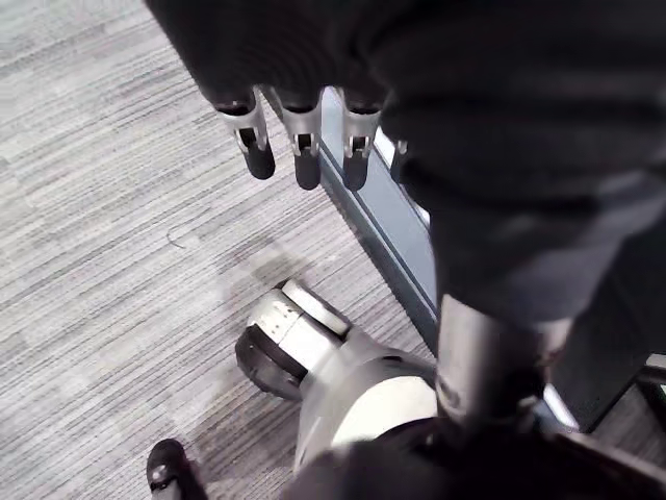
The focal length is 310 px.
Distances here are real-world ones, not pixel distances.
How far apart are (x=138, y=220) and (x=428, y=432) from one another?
0.585 metres

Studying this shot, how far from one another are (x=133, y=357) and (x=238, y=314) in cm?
17.5

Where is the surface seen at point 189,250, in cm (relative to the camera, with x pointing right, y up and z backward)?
(-26.6, 1.5, -55.2)

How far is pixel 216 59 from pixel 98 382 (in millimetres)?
606

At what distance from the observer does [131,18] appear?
583 mm

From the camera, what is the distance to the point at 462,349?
83 mm

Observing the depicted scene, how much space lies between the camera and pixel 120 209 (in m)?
0.539

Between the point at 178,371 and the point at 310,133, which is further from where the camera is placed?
the point at 178,371

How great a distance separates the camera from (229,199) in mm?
576

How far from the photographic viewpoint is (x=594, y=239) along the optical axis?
2.37 inches

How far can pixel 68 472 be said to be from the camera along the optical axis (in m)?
0.478

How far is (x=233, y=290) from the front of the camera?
0.557m

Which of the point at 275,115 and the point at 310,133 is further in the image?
the point at 275,115

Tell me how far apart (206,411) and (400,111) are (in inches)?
23.25

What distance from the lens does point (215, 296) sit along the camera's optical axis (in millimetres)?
550

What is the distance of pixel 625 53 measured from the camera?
0.045 meters

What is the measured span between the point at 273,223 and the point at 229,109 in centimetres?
47.2

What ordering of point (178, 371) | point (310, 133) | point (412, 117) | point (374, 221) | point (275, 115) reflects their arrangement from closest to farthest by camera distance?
point (412, 117) → point (310, 133) → point (374, 221) → point (178, 371) → point (275, 115)

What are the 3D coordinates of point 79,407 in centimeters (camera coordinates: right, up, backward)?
(-41.1, -23.3, -49.2)

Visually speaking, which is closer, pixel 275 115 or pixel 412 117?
pixel 412 117

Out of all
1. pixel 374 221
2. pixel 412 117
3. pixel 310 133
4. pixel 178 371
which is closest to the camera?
pixel 412 117

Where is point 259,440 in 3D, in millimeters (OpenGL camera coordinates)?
(-139, -306, -533)

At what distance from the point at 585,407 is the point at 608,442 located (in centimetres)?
28.1
